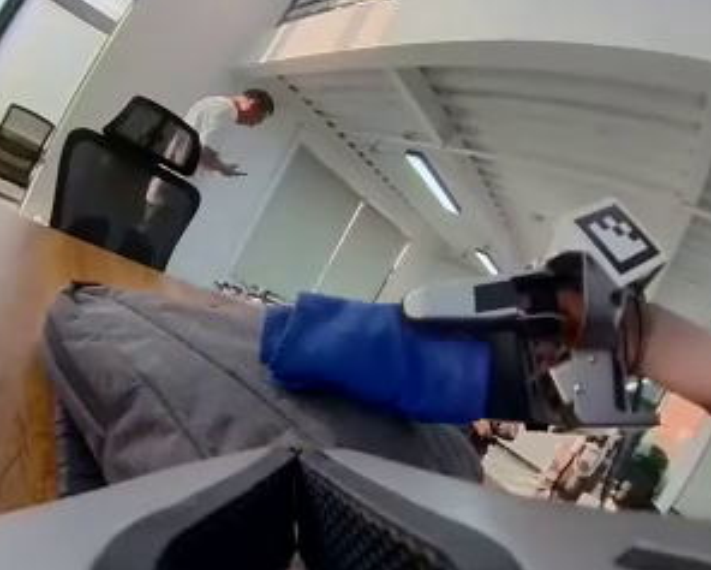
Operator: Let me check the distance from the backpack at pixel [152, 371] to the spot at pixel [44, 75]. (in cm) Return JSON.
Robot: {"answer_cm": 399}
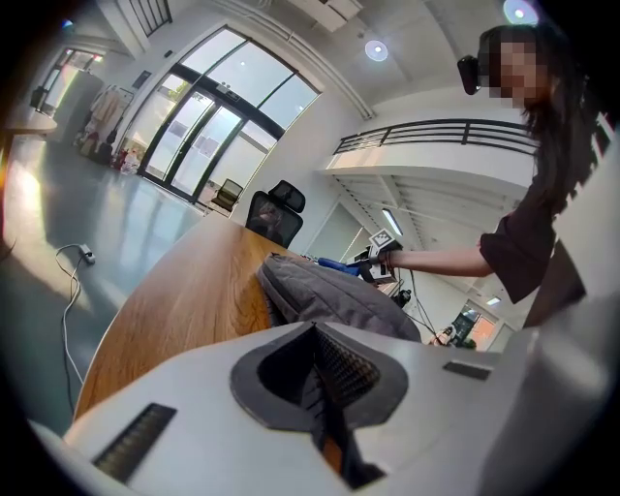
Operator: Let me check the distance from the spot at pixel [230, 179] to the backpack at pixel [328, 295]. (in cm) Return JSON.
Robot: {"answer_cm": 377}
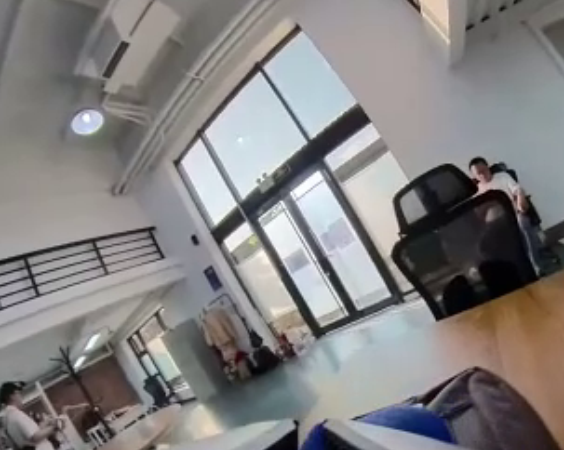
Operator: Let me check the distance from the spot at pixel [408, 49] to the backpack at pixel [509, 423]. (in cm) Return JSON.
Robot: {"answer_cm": 407}
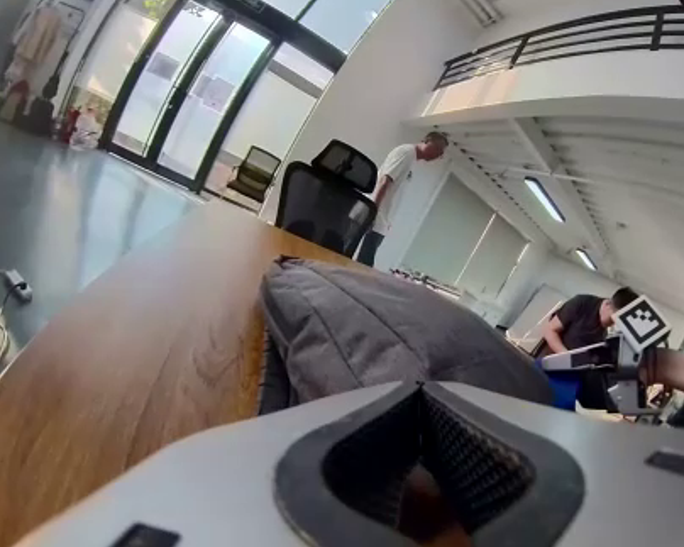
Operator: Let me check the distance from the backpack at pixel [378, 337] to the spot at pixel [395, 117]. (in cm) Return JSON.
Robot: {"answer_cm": 405}
